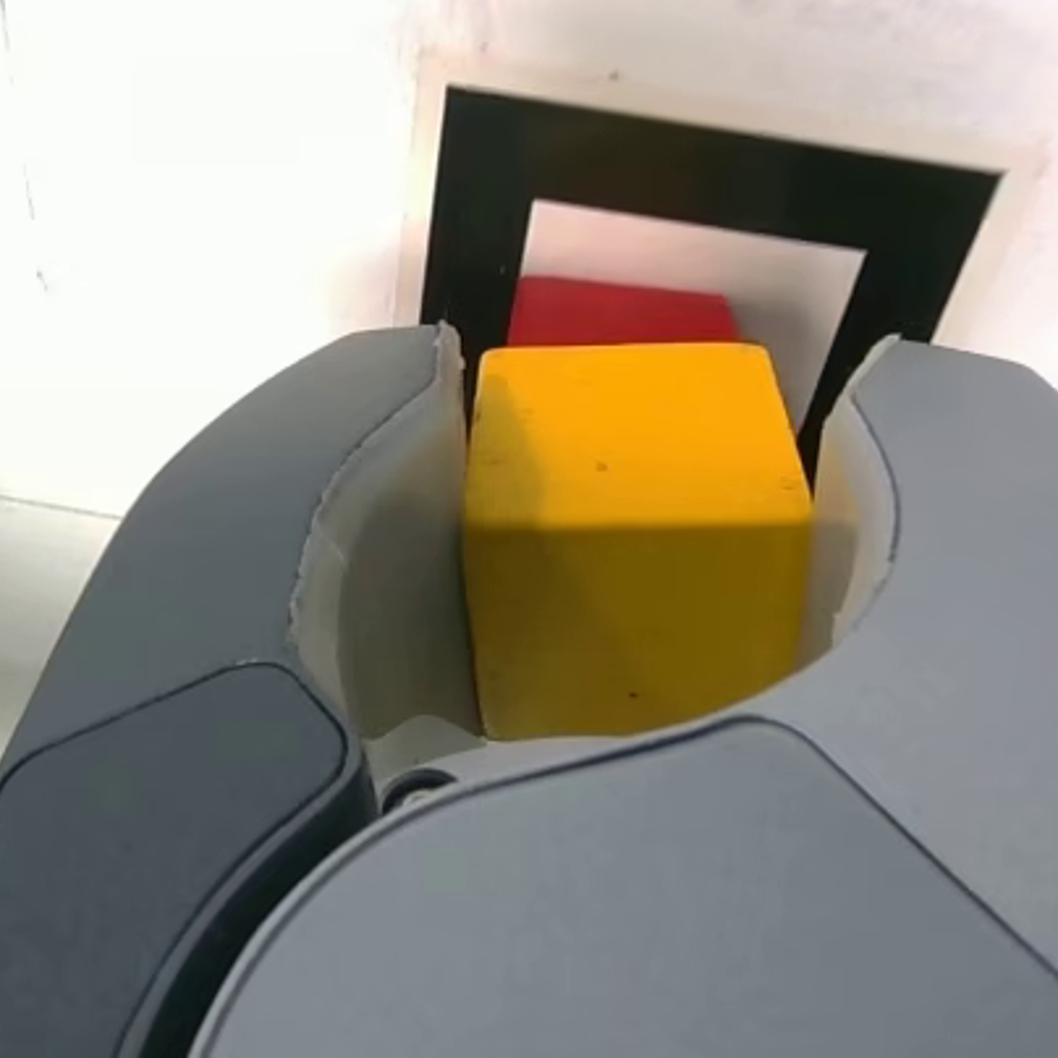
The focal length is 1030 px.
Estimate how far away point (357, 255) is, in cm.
19.6
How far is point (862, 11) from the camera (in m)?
0.164
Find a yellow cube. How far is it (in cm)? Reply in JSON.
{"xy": [637, 532], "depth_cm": 11.7}
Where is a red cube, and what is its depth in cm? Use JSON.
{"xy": [621, 310], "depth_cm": 18.7}
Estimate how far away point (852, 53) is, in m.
0.167
